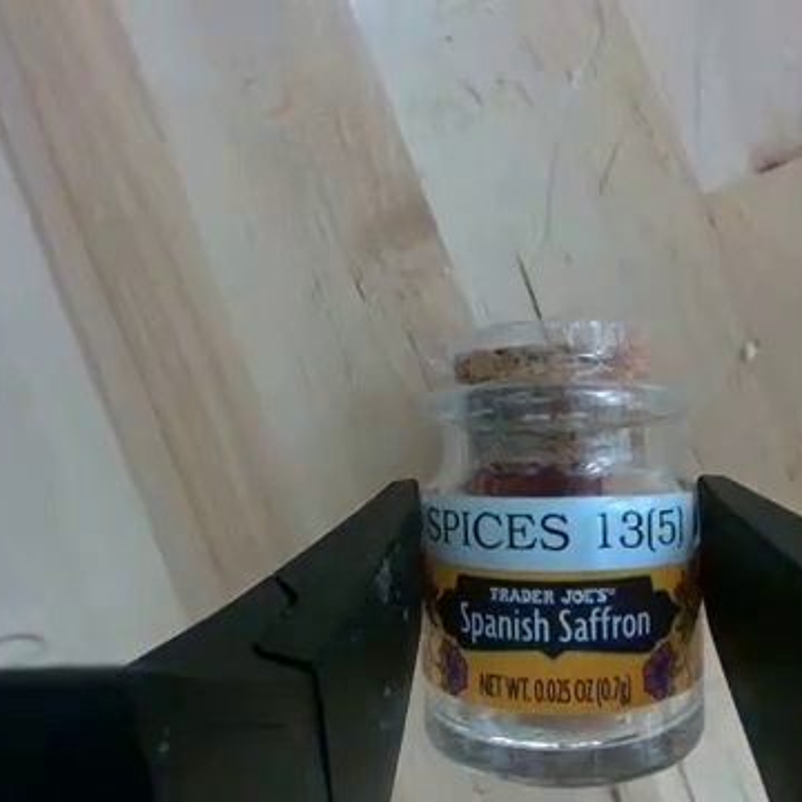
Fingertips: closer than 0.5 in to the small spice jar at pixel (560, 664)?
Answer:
No.
